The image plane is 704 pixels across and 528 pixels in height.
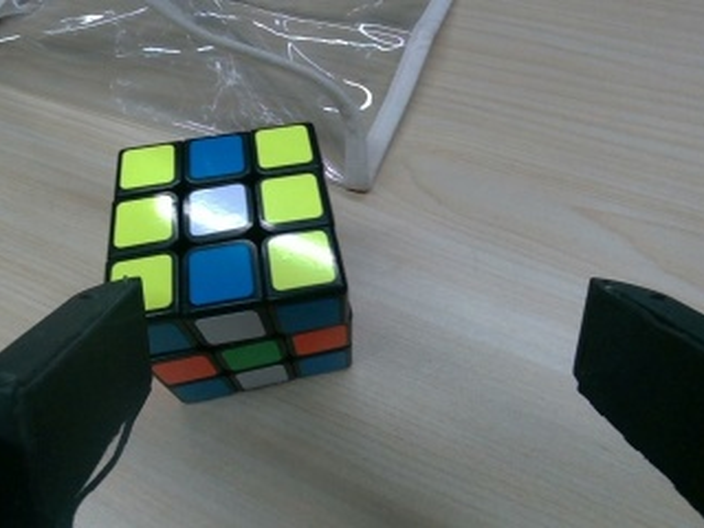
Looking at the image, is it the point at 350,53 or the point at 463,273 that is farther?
the point at 350,53

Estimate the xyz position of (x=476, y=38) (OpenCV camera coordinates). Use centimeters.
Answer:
(6.4, -11.7, 25.1)

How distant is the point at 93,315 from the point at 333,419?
93 mm

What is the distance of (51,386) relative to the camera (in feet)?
0.190

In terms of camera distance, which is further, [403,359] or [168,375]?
[403,359]

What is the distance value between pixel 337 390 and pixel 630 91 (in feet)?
0.639

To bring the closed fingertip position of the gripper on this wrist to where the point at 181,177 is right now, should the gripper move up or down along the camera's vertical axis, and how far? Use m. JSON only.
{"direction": "up", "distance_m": 0.030}

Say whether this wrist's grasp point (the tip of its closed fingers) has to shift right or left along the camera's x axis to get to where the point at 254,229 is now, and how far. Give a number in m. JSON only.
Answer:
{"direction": "left", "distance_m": 0.025}

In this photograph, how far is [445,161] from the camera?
20.4cm

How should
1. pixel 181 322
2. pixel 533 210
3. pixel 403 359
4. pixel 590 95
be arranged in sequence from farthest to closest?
pixel 590 95, pixel 533 210, pixel 403 359, pixel 181 322

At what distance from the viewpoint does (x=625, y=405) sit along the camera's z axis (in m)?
0.083

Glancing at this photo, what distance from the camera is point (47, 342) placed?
62 millimetres

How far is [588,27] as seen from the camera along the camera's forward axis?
25.6cm

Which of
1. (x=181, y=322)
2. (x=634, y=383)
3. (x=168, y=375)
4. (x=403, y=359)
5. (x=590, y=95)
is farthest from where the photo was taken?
(x=590, y=95)

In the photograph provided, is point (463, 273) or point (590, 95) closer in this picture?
point (463, 273)

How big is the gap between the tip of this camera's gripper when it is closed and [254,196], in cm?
3.7

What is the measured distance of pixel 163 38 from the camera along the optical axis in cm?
25.1

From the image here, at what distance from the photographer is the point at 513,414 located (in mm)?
148

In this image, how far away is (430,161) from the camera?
0.204 m

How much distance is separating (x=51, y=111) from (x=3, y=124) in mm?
23

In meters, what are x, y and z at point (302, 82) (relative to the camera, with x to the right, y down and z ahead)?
(-0.024, -0.088, 0.230)

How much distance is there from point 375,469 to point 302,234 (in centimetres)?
7.3

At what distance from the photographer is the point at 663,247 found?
0.596 feet

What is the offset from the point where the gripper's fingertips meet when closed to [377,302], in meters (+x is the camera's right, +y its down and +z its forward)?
(0.007, 0.007, 0.055)

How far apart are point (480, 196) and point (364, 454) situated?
109mm

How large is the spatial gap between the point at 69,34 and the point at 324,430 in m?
0.256

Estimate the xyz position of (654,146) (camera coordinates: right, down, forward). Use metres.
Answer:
(0.127, -0.050, 0.209)
